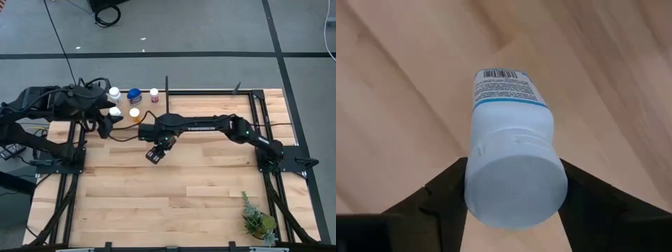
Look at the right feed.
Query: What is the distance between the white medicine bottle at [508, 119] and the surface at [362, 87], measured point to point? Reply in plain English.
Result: It comes to 16 cm.
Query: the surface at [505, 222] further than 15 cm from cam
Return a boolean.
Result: false
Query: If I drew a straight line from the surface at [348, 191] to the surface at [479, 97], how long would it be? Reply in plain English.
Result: My estimate is 20 cm.
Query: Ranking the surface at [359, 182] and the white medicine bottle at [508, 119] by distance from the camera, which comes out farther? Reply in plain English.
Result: It's the surface at [359, 182].
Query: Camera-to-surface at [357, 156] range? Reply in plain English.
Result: Depth: 21 cm.
